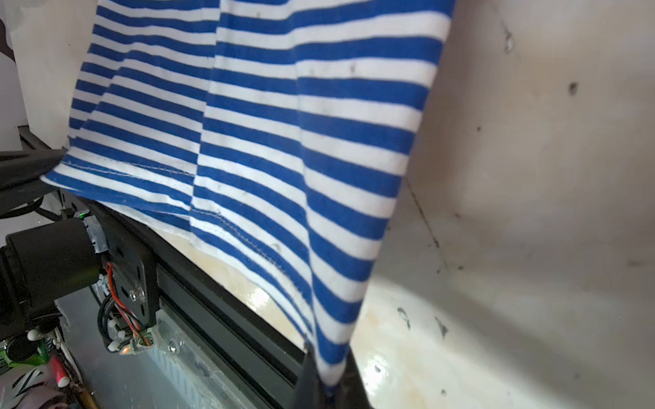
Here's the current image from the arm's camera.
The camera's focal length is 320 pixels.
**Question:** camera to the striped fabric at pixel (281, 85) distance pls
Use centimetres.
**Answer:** From the viewpoint of this photo, the striped fabric at pixel (281, 85) is 11.3 centimetres away.

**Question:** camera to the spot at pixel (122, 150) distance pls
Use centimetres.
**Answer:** From the viewpoint of this photo, the spot at pixel (122, 150) is 15.8 centimetres away.

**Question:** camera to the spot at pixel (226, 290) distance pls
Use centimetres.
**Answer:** From the viewpoint of this photo, the spot at pixel (226, 290) is 20.7 centimetres away.

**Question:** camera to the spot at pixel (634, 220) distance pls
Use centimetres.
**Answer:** From the viewpoint of this photo, the spot at pixel (634, 220) is 7.4 centimetres away.

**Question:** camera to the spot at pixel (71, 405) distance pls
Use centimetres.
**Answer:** From the viewpoint of this photo, the spot at pixel (71, 405) is 53.6 centimetres away.

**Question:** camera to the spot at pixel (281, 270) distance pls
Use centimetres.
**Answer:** From the viewpoint of this photo, the spot at pixel (281, 270) is 13.0 centimetres away.

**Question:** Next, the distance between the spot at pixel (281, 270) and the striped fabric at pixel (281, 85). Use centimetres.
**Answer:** The striped fabric at pixel (281, 85) lies at a distance from the spot at pixel (281, 270) of about 6.8 centimetres.

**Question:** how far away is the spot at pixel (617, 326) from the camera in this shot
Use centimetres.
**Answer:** The estimated depth of the spot at pixel (617, 326) from the camera is 8.3 centimetres.

